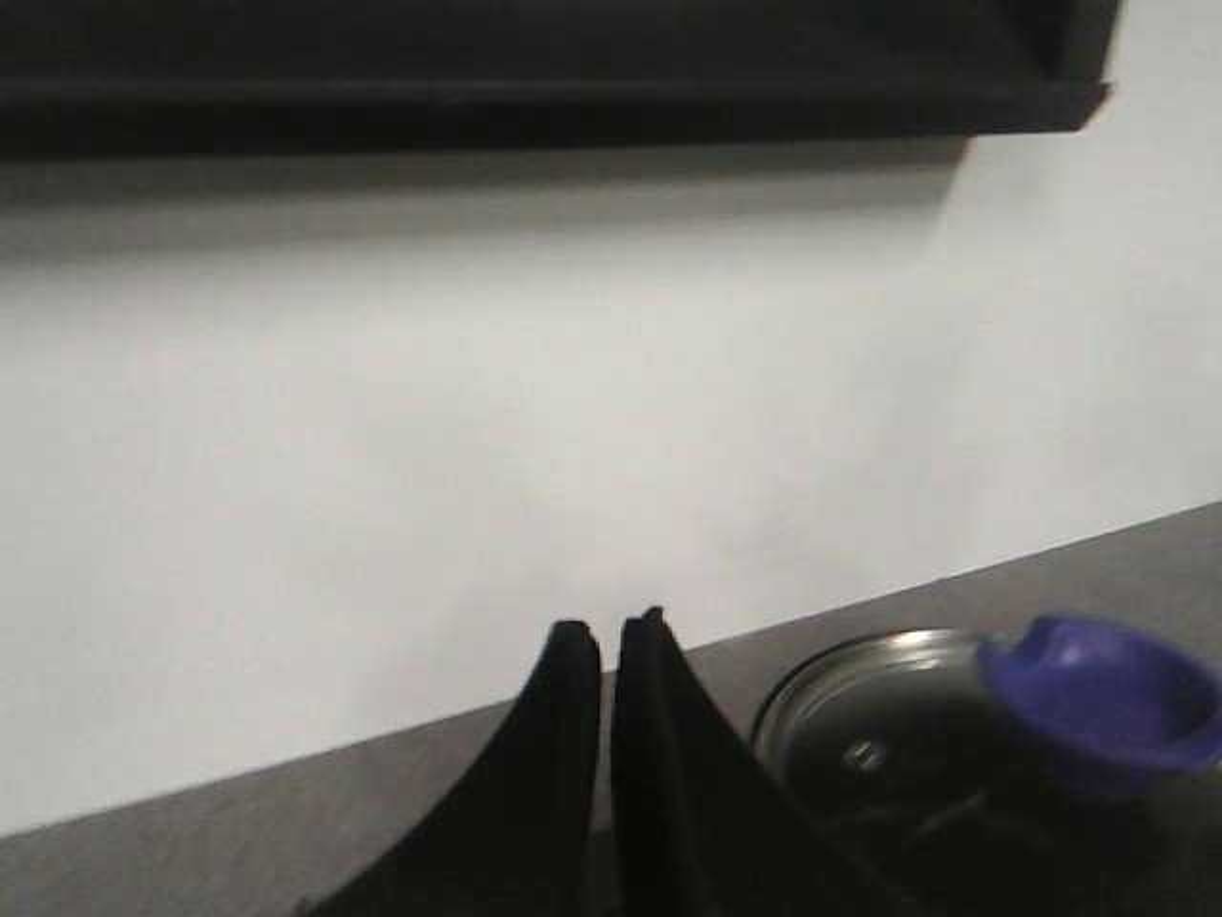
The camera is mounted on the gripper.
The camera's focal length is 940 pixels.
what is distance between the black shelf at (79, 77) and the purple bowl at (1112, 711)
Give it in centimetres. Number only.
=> 32.8
